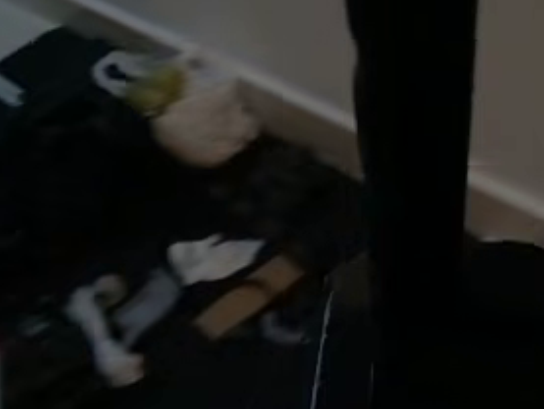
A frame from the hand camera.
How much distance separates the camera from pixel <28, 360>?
Pixel <28, 360> lies at roughly 90.4 cm from the camera.
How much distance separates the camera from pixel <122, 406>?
Pixel <122, 406> lies at roughly 88.3 cm from the camera.
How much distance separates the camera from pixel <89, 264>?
Pixel <89, 264> lies at roughly 100.2 cm from the camera.
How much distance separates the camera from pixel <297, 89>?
Pixel <297, 89> lies at roughly 101.6 cm from the camera.
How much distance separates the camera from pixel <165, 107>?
Pixel <165, 107> lies at roughly 103.2 cm from the camera.
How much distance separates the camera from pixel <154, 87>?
Pixel <154, 87> lies at roughly 103.0 cm from the camera.
